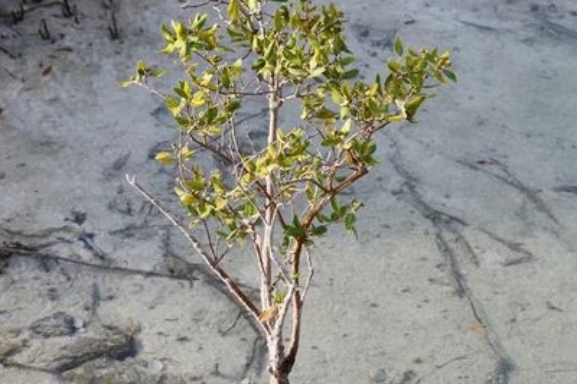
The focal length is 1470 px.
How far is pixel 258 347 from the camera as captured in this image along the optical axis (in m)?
3.52

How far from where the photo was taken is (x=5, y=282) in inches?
147

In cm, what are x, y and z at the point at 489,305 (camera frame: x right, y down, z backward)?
(50, 28, -367)

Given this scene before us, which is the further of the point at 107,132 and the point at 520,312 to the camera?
the point at 107,132

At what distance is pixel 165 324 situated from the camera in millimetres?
3588

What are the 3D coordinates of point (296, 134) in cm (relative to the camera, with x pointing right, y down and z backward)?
(1, -11, -279)

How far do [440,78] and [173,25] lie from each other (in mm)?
532

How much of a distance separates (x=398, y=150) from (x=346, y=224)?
1.55 metres

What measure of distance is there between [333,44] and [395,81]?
0.47 ft

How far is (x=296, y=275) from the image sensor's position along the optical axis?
9.79 ft

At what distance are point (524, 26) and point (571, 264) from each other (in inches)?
51.0

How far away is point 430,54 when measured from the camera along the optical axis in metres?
2.78

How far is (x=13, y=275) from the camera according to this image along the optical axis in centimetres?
376

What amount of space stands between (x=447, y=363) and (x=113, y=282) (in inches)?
34.7

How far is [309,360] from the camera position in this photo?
348cm

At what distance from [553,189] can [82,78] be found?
59.6 inches

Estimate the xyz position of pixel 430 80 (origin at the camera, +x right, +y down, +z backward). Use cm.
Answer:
(44, -35, -461)

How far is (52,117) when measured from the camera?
442cm

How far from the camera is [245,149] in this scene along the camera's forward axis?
4.31 meters

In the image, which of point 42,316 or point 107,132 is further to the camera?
point 107,132
